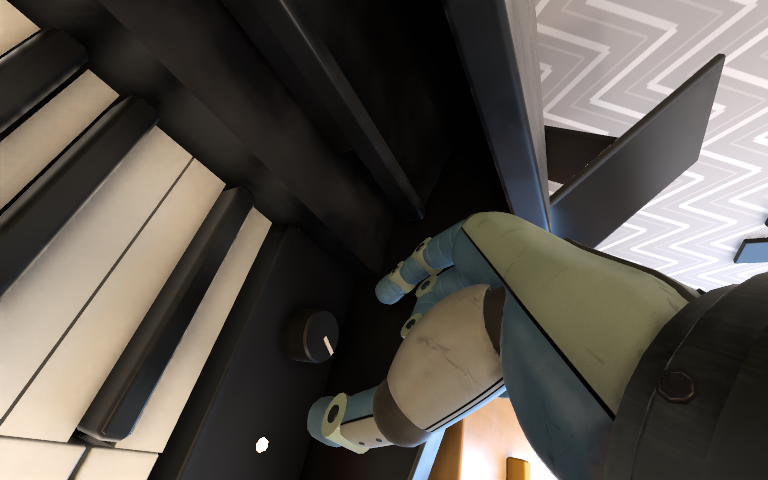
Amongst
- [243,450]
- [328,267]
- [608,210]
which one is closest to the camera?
[243,450]

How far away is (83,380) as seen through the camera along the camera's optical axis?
0.10 metres

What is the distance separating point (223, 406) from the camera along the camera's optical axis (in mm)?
132

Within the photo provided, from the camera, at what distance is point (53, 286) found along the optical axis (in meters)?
0.10

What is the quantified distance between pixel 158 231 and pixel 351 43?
11.8 centimetres

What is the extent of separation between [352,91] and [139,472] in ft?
0.56

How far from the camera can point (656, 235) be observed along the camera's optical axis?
25.12 inches

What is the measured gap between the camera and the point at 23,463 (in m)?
0.09

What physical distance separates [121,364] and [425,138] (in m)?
0.19

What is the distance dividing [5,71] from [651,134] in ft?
1.23

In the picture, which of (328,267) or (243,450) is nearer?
(243,450)

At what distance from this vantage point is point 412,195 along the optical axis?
0.20 metres

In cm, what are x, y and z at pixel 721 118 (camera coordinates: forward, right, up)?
(43.2, 44.3, 16.0)

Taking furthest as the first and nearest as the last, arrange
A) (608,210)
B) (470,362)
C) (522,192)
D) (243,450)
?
(608,210)
(522,192)
(243,450)
(470,362)

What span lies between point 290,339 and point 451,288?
0.08 m

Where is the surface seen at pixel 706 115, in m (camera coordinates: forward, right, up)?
(0.301, 0.295, 0.114)

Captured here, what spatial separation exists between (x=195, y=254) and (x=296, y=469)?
116mm

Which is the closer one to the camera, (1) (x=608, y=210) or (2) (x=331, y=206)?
(2) (x=331, y=206)

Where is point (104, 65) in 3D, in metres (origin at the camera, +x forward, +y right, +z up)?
(0.114, -0.097, 0.061)

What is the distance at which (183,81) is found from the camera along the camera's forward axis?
0.11m

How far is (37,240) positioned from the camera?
0.285ft

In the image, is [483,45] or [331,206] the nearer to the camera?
[483,45]

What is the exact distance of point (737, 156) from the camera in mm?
471
